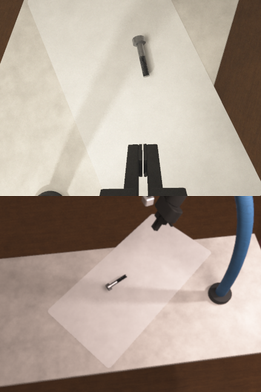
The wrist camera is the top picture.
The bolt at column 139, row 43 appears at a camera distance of 36 centimeters.
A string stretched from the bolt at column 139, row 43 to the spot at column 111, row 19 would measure 11 centimeters.
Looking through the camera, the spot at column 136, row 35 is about 39 centimeters away.
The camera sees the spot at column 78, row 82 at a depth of 40 centimeters.
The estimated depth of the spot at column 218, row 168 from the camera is 34 centimeters.
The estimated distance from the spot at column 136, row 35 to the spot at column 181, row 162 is 32 centimeters.
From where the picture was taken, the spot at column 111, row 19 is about 40 centimeters away.
